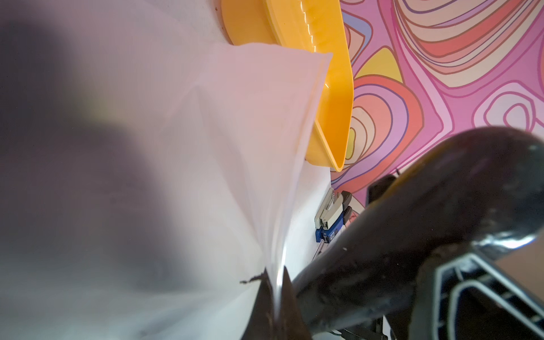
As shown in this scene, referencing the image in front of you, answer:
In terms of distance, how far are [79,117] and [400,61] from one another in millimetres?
597

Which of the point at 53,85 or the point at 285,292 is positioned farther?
the point at 53,85

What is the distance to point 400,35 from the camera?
45.4 centimetres

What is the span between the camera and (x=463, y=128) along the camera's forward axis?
0.443m

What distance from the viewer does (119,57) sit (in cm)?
13.1

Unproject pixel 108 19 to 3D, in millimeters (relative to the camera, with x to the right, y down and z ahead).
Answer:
(-109, -91, 125)

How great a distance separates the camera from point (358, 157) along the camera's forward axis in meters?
0.587

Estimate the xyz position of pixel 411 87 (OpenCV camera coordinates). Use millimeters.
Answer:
(343, -186, 471)

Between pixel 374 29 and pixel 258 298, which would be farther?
pixel 374 29

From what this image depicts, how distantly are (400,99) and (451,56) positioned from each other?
0.383 ft

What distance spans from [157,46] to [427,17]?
1.837ft

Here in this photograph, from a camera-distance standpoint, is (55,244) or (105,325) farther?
(105,325)

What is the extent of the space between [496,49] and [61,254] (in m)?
0.692

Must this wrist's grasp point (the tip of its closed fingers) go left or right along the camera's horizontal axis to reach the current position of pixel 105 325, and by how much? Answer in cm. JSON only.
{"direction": "left", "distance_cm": 11.5}

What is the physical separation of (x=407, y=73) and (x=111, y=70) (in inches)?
22.67

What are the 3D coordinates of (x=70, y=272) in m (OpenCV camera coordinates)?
(-0.122, 0.060, 0.114)

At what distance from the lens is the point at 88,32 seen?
0.117 metres

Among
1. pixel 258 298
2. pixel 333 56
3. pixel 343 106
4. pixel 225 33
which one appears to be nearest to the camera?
pixel 258 298

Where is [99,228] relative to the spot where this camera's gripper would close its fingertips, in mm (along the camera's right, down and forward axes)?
(-114, -13, 29)

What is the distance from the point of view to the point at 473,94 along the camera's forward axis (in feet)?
1.374

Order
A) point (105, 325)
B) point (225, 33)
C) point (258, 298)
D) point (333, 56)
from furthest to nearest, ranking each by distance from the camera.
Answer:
point (333, 56), point (225, 33), point (105, 325), point (258, 298)

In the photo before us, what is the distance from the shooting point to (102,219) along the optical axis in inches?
4.96

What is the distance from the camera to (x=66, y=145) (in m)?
0.111

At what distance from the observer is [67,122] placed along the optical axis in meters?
0.111

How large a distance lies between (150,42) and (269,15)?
0.346 feet

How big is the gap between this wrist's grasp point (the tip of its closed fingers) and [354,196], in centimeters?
60.2

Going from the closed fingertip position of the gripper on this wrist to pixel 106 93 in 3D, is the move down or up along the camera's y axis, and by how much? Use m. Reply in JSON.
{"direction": "up", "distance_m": 0.096}
